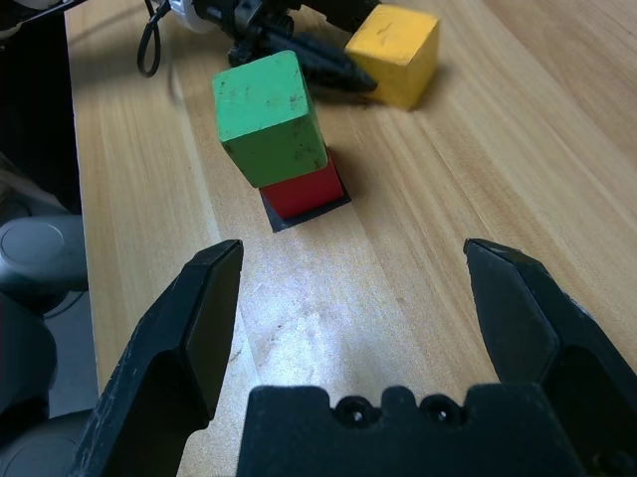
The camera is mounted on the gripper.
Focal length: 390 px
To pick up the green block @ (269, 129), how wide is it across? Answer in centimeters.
4.0 centimeters
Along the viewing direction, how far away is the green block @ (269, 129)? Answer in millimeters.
158 millimeters
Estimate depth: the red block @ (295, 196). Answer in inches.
8.4 inches
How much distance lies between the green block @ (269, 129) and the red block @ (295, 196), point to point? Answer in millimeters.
60 millimeters
